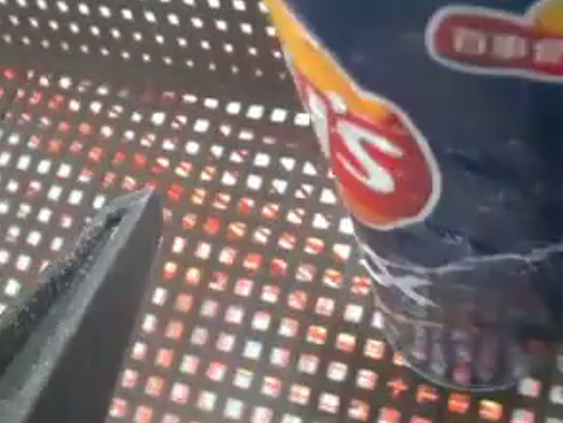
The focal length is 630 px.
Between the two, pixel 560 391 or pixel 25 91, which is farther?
pixel 25 91

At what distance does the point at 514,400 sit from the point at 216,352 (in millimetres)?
109

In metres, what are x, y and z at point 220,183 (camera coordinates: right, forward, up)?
(-0.024, 0.265, 0.011)

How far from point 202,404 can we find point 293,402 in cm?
3.4

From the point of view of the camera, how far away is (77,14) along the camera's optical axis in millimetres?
283

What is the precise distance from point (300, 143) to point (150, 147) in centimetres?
6.6

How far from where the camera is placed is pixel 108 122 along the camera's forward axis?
29.3 centimetres

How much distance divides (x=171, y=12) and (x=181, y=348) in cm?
13.1

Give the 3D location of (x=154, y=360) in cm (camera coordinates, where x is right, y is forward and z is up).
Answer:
(-4.7, 24.2, -5.7)

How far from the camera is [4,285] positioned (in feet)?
0.892

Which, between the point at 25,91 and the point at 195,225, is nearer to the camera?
the point at 195,225

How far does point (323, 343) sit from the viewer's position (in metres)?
0.227

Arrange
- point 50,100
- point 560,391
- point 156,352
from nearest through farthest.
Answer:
point 560,391
point 156,352
point 50,100

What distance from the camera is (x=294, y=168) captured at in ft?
0.852

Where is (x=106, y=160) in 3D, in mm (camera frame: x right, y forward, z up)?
(-75, 285, 22)

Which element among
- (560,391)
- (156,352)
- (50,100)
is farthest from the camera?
(50,100)

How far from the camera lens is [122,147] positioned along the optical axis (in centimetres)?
28.6

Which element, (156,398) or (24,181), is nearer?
(156,398)

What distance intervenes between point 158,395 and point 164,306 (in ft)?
0.112

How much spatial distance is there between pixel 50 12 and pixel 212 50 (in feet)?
0.254

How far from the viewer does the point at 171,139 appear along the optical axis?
0.924ft

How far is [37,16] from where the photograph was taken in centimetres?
29.4

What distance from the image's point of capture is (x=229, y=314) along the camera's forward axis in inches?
9.53
